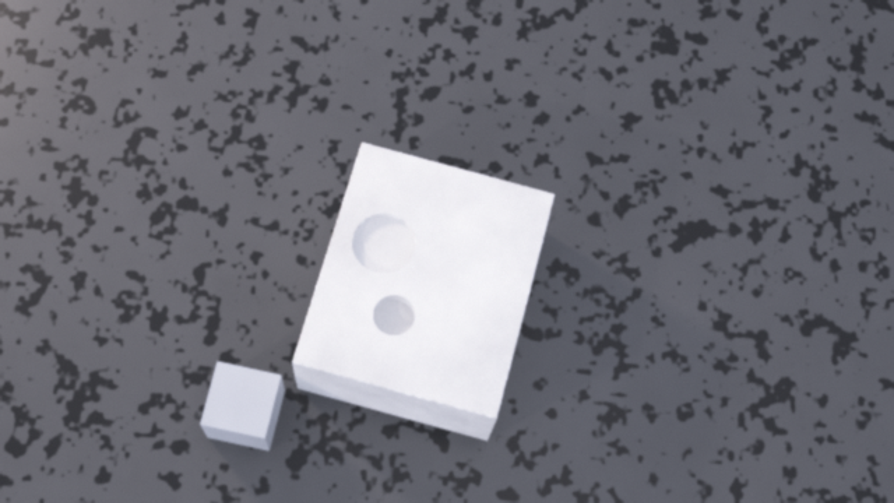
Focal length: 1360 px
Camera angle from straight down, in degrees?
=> 19°.
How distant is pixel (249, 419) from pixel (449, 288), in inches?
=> 4.8 inches.
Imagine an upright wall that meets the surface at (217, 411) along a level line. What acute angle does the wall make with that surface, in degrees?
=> 90°.
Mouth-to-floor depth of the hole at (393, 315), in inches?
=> 0.4 inches.
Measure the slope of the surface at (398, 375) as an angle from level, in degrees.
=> 0°.
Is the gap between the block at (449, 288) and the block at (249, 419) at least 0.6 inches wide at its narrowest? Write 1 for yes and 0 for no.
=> 0
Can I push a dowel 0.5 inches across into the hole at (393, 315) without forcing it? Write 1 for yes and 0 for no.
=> 1
